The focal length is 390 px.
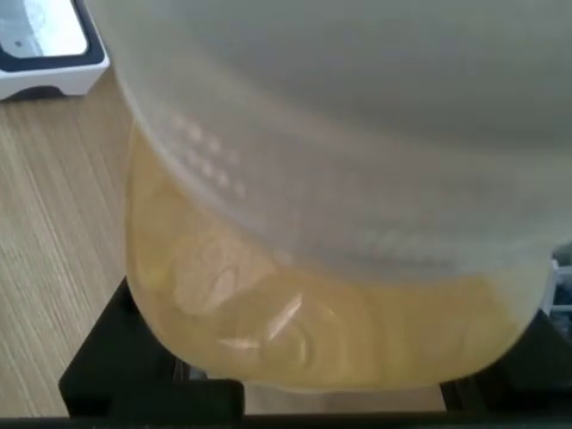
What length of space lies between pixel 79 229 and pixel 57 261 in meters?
0.04

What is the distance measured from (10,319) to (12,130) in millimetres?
162

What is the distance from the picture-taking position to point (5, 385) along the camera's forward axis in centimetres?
29.1

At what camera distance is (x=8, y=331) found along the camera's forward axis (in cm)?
29.9

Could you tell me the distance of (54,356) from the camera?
0.32m

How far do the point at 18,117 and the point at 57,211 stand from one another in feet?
0.29

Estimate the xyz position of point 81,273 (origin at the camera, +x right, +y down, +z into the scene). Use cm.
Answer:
(-18.9, 5.5, 35.1)

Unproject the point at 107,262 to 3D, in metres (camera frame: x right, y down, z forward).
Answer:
(-0.174, 0.047, 0.373)

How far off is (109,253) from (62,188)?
0.07 metres

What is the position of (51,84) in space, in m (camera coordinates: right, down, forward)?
(-0.206, -0.115, 0.330)

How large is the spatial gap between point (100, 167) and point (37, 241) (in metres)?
0.10

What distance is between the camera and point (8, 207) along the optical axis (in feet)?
1.03

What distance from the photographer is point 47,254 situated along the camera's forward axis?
331mm

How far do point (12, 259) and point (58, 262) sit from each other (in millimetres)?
37

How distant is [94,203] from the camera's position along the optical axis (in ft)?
1.22

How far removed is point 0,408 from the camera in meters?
0.29

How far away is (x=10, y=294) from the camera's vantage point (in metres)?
0.30

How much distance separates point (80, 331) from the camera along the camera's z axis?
342mm
